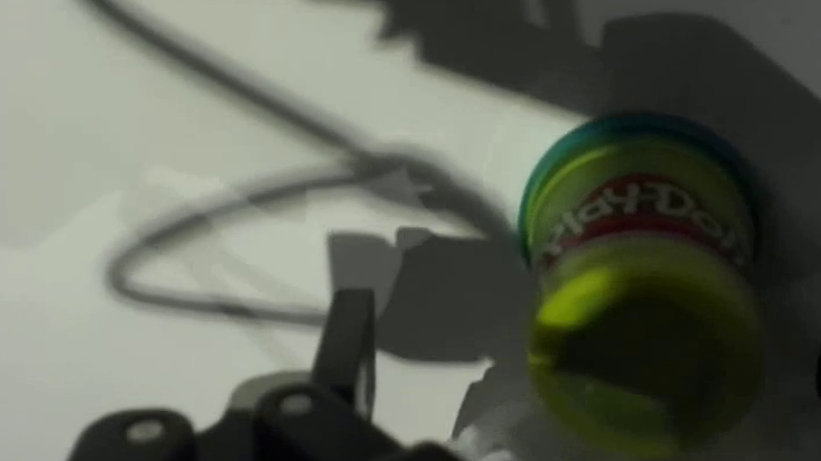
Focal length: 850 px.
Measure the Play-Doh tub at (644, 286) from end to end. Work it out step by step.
Physical span ≈ 6.9 cm
Edge pixels: (633, 114), (649, 458)
Span in the image = √((649 - 633)² + (458 - 114)²) = 344 px
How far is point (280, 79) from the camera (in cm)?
19.2
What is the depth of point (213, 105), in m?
0.198
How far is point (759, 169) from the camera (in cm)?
18.0
